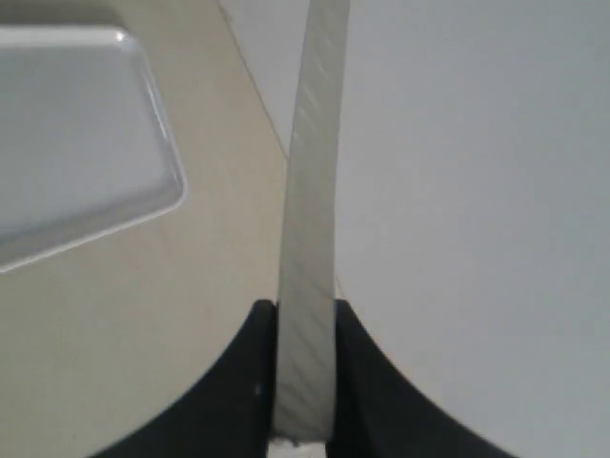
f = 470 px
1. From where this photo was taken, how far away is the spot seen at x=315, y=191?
95 millimeters
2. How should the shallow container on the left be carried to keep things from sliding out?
Keep it level
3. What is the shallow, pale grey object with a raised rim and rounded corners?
It is a tray.
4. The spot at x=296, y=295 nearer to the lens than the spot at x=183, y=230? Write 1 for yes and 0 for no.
1
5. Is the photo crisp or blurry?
The photo is blurry, with soft edges and little fine detail.
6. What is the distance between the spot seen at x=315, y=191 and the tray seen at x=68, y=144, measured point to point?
422 millimeters
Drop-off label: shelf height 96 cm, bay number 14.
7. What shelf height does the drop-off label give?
96 cm
